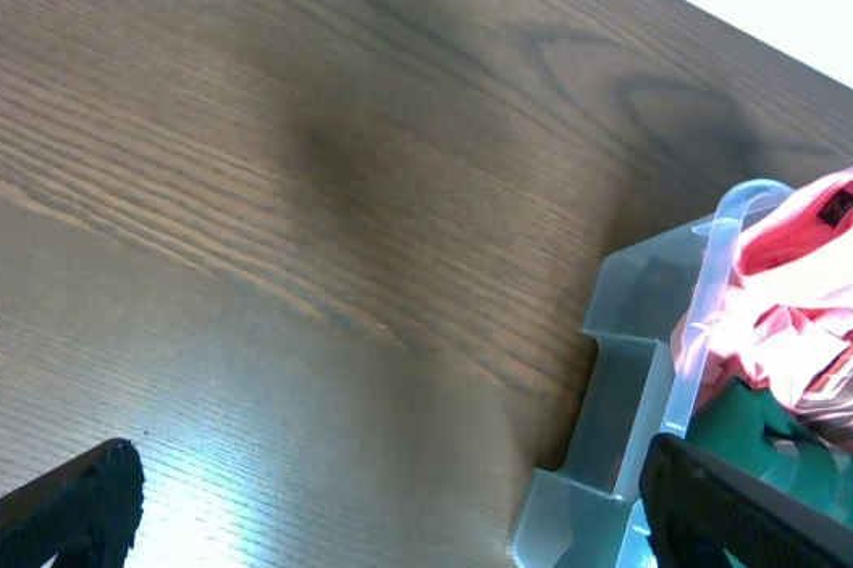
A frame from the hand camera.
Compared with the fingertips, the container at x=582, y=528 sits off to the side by 4.8 in to the right.
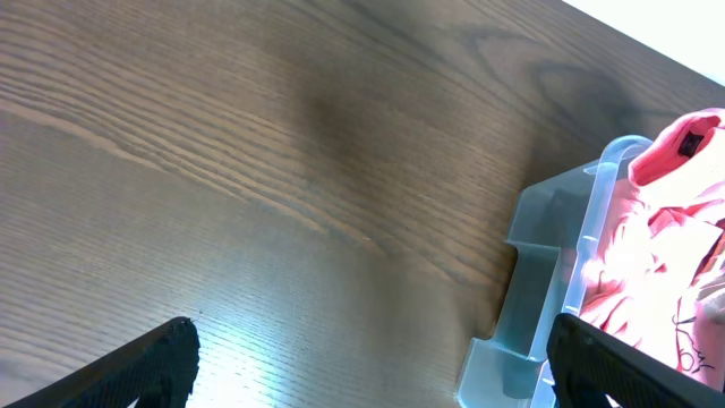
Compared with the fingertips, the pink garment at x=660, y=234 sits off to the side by 8.1 in to the right.
